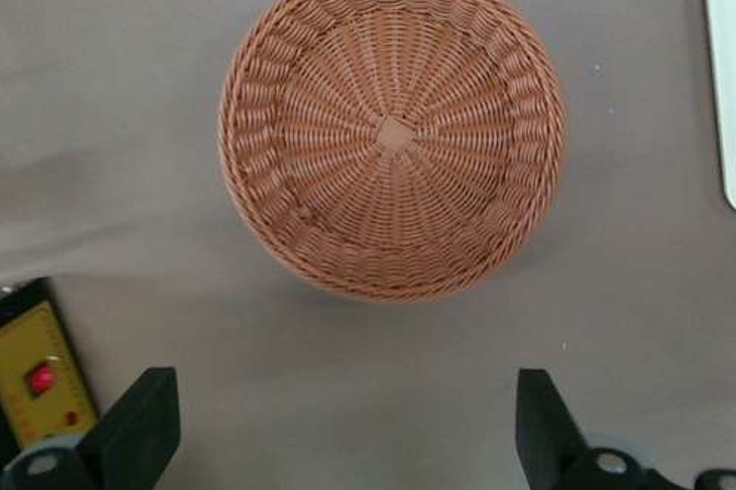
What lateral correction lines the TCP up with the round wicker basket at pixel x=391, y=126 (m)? 0.011 metres right.
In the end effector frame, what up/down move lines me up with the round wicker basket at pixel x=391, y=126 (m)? 0.051 metres up.
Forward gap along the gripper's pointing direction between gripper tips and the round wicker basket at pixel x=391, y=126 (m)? 0.382 metres.
